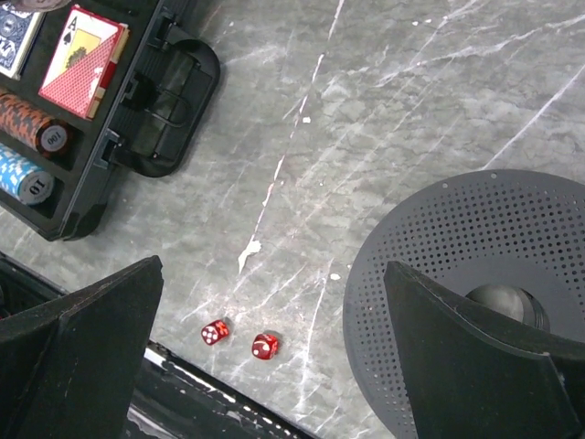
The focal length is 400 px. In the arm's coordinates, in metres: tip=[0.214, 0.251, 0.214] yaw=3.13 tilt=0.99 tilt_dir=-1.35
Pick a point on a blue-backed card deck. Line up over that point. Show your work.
Blue-backed card deck: pixel (12, 25)
Going straight down, the gripper lands at: (359, 256)
Offset right in the image ~ -0.334 m
Offset up in the image ~ 0.230 m
Image right, in the arm's axes = (cos(yaw), sin(yaw)) = (cos(3.13), sin(3.13)) = (-1.000, 0.012)
Image up, in the arm's axes = (-sin(yaw), cos(yaw)) = (-0.012, -1.000)
Move = offset right * image right + offset up * image up = -0.334 * (-1.000, 0.012) + 0.230 * (-0.012, -1.000) = (0.331, -0.234) m
Goal = tip + move = (0.214, 0.251) + (0.331, -0.234) = (0.545, 0.017) m
Distance to move = sqrt(0.331**2 + (-0.234)**2) = 0.405 m
Already lined up (within 0.02 m)? 0.405 >= 0.02, so no
